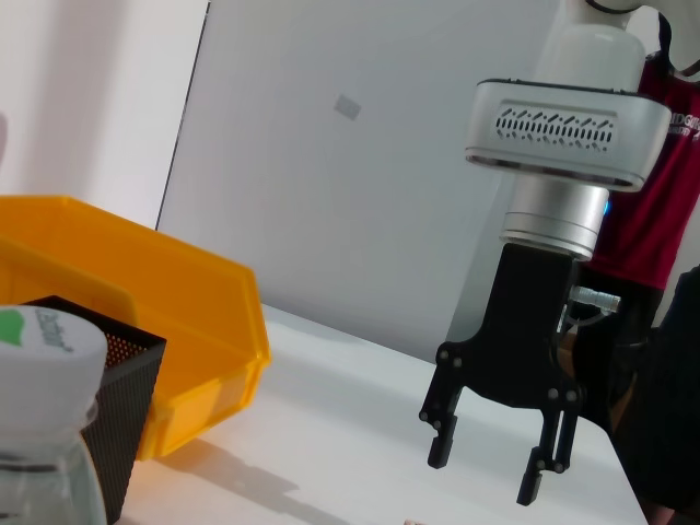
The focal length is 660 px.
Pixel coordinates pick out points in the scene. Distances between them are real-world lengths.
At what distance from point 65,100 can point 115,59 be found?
8.1 cm

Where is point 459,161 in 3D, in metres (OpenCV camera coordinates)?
(0.139, -0.125, 0.794)

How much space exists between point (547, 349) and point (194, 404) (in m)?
0.210

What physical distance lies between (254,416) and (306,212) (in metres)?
0.354

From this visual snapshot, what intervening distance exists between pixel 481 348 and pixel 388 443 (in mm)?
208

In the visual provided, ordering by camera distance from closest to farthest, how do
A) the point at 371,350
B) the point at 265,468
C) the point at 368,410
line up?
the point at 265,468
the point at 368,410
the point at 371,350

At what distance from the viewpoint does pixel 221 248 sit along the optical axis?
86.3 cm

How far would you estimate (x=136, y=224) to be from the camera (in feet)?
1.694

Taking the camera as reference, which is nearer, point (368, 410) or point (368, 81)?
point (368, 410)

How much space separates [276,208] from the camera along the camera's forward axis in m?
0.841

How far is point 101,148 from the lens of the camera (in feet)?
2.283

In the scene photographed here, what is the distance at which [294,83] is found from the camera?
812mm

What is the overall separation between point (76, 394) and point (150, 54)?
65.0cm

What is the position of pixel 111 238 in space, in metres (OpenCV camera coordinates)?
(-0.179, -0.021, 0.519)

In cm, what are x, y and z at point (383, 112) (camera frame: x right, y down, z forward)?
(4.9, -18.5, 79.9)

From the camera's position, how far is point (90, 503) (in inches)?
6.66

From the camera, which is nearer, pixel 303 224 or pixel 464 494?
pixel 464 494

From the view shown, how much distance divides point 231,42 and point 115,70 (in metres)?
0.184

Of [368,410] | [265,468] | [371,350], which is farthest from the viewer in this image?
[371,350]

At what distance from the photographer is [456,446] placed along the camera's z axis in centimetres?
59.3

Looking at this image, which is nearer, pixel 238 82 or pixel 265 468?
pixel 265 468

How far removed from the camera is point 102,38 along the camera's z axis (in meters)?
0.641

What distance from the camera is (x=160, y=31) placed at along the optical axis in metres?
0.732
